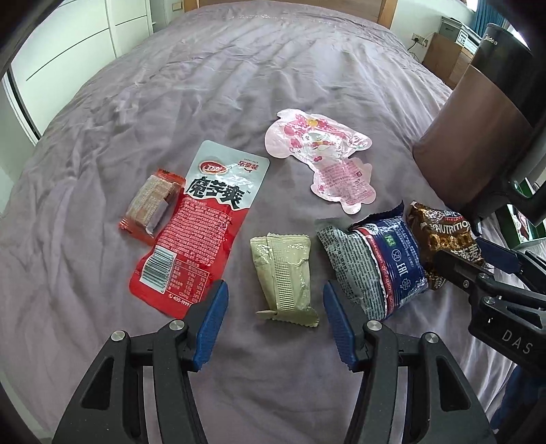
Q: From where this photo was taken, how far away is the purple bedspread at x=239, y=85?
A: Around 0.223 m
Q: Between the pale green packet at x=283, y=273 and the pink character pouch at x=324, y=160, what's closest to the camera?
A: The pale green packet
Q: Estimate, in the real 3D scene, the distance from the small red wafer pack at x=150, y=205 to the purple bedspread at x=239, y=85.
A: Around 0.195 m
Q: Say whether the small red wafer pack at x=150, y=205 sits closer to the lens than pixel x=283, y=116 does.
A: Yes
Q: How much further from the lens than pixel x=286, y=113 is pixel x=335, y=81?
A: Around 0.061 m
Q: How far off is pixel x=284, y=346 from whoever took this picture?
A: Around 0.116 m
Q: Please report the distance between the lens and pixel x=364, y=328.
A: Around 0.073 m
